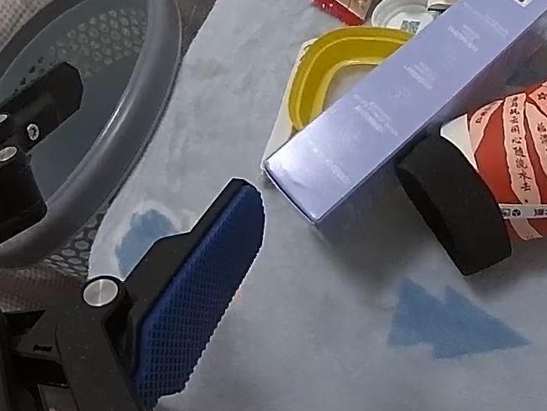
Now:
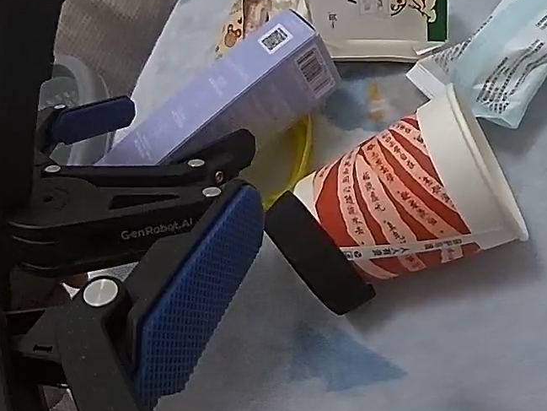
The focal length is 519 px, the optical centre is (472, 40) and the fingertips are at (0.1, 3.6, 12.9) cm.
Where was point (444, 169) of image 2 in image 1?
out of view
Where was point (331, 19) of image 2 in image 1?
out of view
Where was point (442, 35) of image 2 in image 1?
out of view
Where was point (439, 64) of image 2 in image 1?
out of view
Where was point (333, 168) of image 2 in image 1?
[494, 115]
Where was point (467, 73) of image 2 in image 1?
out of view
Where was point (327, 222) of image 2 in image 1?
[488, 174]
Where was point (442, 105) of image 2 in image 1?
out of view
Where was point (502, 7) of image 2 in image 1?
out of view
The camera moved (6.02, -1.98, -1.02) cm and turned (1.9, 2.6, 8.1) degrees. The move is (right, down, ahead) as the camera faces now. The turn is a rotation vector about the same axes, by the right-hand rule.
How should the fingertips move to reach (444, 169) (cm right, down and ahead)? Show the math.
In image 1: out of view, so can't triangulate
Depth by eye ≈ 18.0 cm
Right of the camera = (x − centre x) × depth / focal length = (444 − 472) × 18.0 / 519 = -1.0 cm
Down from the camera = (y − centre y) × depth / focal length = (169 − 40) × 18.0 / 519 = 4.5 cm
Offset = (right, down, depth) − fingertips = (-1.0, 4.5, 18.0) − (0.1, 3.6, 12.9) = (-1.1, 0.9, 5.1) cm
Would closing now pinch that exact spot? no
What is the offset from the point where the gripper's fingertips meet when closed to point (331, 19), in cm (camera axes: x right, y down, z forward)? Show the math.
In image 1: out of view, so can't triangulate
Depth by eye ≈ 29.3 cm
Right of the camera ≈ -8.2 cm
Down from the camera ≈ -1.2 cm
Offset = (right, down, depth) − fingertips = (-8.2, -1.2, 29.3) − (0.1, 3.6, 12.9) = (-8.3, -4.8, 16.4) cm
Would closing now pinch that exact spot? no
